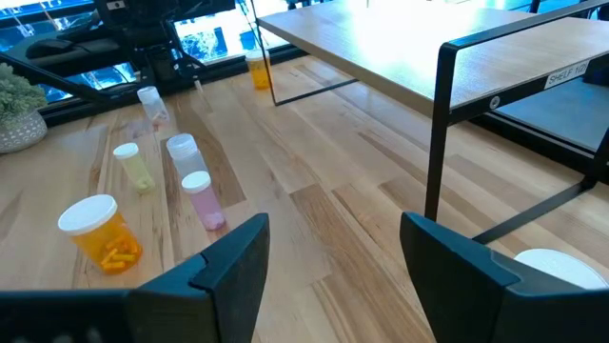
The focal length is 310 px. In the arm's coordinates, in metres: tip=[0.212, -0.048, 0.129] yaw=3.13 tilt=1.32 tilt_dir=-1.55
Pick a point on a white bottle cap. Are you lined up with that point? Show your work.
White bottle cap: pixel (86, 215)
Where the gripper would land if lowered vertically: below the picture
Offset right in the picture ≈ -0.216 m
Offset up in the picture ≈ 0.116 m
Picture right, in the arm's axes = (cos(yaw), sin(yaw)) = (cos(3.13), sin(3.13)) = (-1.000, 0.012)
Picture up, in the arm's axes = (-sin(yaw), cos(yaw)) = (-0.012, -1.000)
Move = offset right × picture right + offset up × picture up = -0.216 × (-1.000, 0.012) + 0.116 × (-0.012, -1.000) = (0.215, -0.119) m
Target = tip + move = (0.212, -0.048) + (0.215, -0.119) = (0.427, -0.167) m
Distance to move = √(0.215² + (-0.119)²) = 0.246 m
Lined up (within 0.02 m)? 0.246 ≥ 0.02, so no
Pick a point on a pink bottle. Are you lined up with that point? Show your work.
Pink bottle: pixel (197, 180)
Where the gripper would land if lowered vertically: below the picture
Offset right in the picture ≈ -0.130 m
Offset up in the picture ≈ 0.158 m
Picture right, in the arm's axes = (cos(yaw), sin(yaw)) = (cos(3.13), sin(3.13)) = (-1.000, 0.012)
Picture up, in the arm's axes = (-sin(yaw), cos(yaw)) = (-0.012, -1.000)
Move = offset right × picture right + offset up × picture up = -0.130 × (-1.000, 0.012) + 0.158 × (-0.012, -1.000) = (0.128, -0.160) m
Target = tip + move = (0.212, -0.048) + (0.128, -0.160) = (0.340, -0.208) m
Distance to move = √(0.128² + (-0.160)²) = 0.205 m
Lined up (within 0.02 m)? 0.205 ≥ 0.02, so no
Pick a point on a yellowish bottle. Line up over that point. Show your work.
Yellowish bottle: pixel (127, 155)
Where the gripper would land if lowered vertically: below the picture
Offset right in the picture ≈ -0.239 m
Offset up in the picture ≈ 0.228 m
Picture right, in the arm's axes = (cos(yaw), sin(yaw)) = (cos(3.13), sin(3.13)) = (-1.000, 0.012)
Picture up, in the arm's axes = (-sin(yaw), cos(yaw)) = (-0.012, -1.000)
Move = offset right × picture right + offset up × picture up = -0.239 × (-1.000, 0.012) + 0.228 × (-0.012, -1.000) = (0.236, -0.231) m
Target = tip + move = (0.212, -0.048) + (0.236, -0.231) = (0.448, -0.279) m
Distance to move = √(0.236² + (-0.231)²) = 0.330 m
Lined up before the move (within 0.02 m)? 0.330 ≥ 0.02, so no
